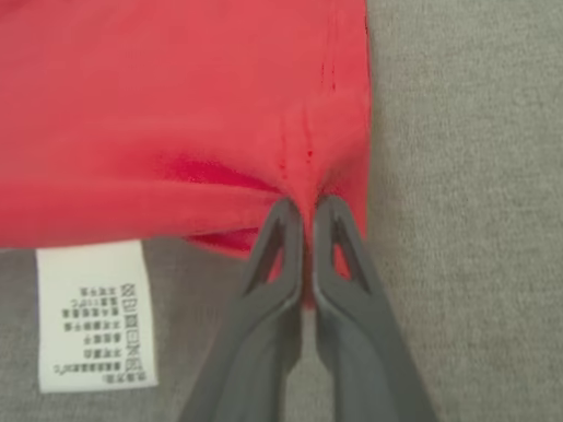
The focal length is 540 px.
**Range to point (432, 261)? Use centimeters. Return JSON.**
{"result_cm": 15.5}

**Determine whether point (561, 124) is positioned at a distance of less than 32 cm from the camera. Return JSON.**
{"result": true}

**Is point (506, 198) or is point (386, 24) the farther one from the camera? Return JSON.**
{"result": "point (386, 24)"}

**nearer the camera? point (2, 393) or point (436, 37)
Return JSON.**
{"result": "point (2, 393)"}

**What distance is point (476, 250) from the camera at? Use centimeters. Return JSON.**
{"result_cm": 15.4}

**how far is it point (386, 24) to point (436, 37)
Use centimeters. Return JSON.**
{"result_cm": 2.7}

